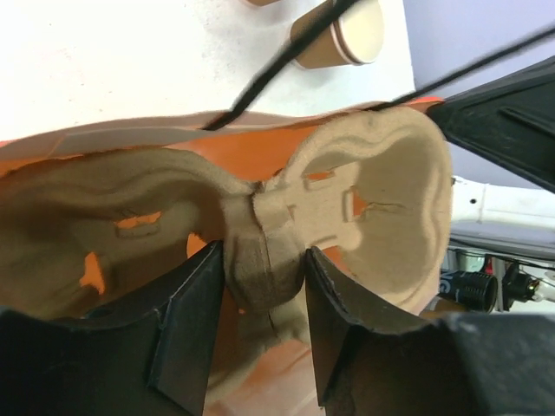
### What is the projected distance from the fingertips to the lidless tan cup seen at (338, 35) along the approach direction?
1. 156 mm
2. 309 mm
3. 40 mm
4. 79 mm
2

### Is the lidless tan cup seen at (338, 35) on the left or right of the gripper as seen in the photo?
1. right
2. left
1

